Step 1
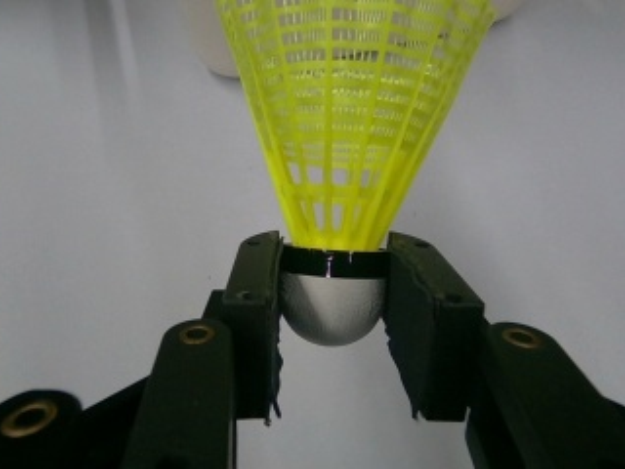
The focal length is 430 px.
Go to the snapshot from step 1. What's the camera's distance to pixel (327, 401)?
216 mm

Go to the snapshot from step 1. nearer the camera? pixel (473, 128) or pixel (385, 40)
pixel (385, 40)

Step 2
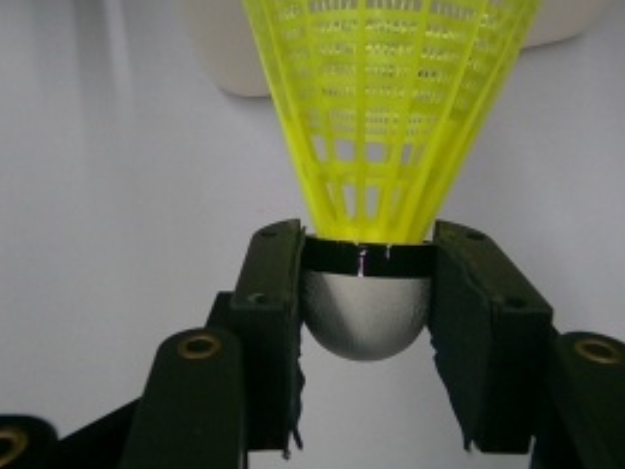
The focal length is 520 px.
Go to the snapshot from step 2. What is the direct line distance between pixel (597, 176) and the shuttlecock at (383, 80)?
262 mm

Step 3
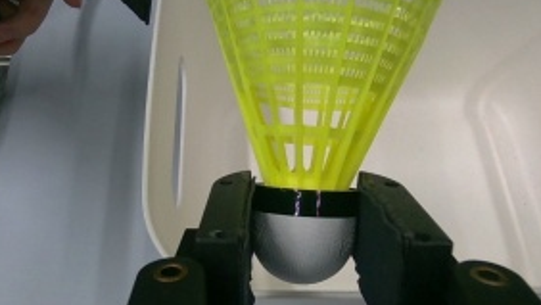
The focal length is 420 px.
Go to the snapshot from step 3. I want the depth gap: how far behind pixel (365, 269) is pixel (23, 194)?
206 mm

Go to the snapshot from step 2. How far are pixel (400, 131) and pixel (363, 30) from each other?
15 mm

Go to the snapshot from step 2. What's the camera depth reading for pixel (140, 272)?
264 mm

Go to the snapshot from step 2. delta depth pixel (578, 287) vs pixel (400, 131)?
190 mm

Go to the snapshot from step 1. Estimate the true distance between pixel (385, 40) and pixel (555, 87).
291 mm

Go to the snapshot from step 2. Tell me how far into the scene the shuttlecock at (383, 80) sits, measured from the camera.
73 mm

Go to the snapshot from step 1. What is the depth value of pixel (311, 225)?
81 mm

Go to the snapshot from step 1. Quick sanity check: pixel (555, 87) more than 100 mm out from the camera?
yep

